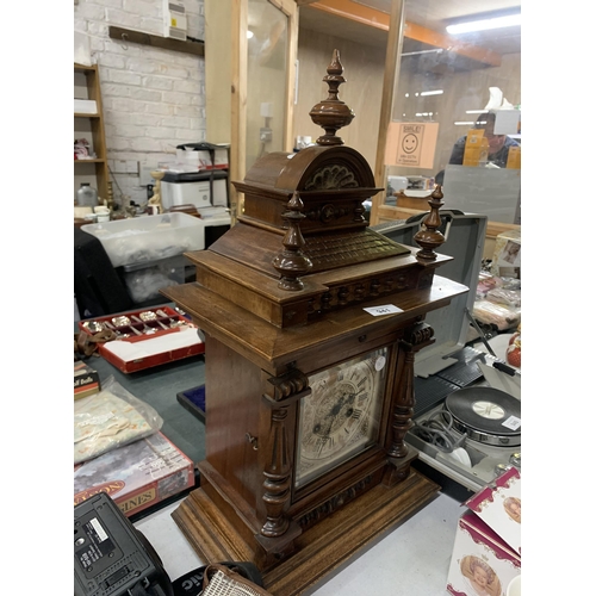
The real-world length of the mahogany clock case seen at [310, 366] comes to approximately 62cm.
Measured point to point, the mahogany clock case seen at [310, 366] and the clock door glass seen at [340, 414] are 10cm apart.
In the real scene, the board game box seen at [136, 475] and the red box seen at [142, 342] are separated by 35cm, point to point.
